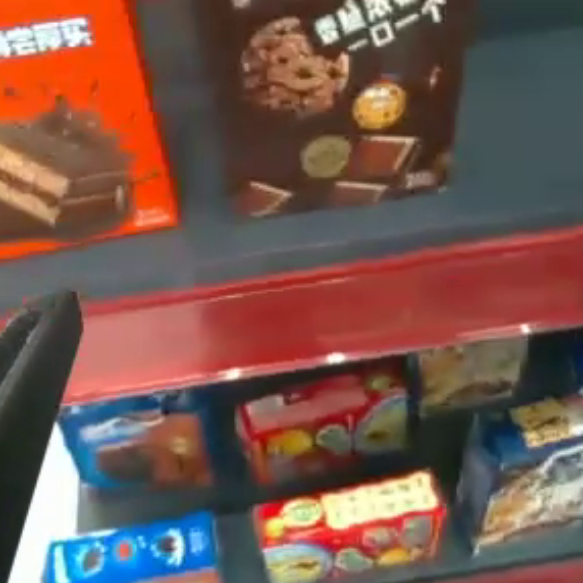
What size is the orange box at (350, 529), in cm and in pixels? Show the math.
Actual size ≈ 14.4 cm
Edge pixels: (262, 549), (443, 510)
Apparent size = √((443 − 262)² + (549 − 510)²) = 185 px
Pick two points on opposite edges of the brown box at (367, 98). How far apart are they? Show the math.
Actual size ≈ 8.3 cm
Edge pixels: (219, 98), (457, 98)
Apparent size = 457 − 219 = 238 px
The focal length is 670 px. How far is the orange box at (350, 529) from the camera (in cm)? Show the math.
Distance = focal length × actual size / apparent size = 670 × 14.4 / 185 = 52.2 cm
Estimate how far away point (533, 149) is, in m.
0.276
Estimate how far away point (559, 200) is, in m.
0.255
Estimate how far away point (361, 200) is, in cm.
26.1
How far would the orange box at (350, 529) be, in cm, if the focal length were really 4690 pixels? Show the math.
Distance = focal length × actual size / apparent size = 4690 × 14.4 / 185 = 365.1 cm
